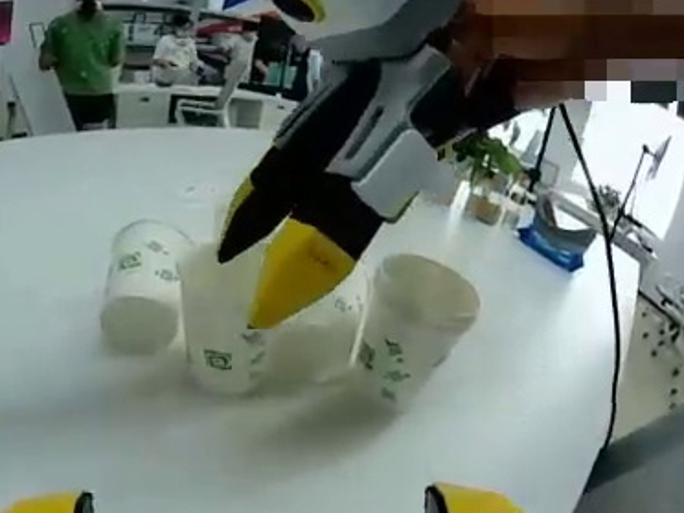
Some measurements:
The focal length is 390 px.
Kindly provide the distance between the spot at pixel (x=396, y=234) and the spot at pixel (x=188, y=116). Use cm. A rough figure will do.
245 cm
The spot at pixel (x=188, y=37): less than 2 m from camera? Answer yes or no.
No
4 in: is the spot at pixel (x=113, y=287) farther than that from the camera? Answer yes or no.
Yes
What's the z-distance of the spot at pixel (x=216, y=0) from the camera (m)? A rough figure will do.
4.38 m
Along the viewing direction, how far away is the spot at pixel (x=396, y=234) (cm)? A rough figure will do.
61 cm
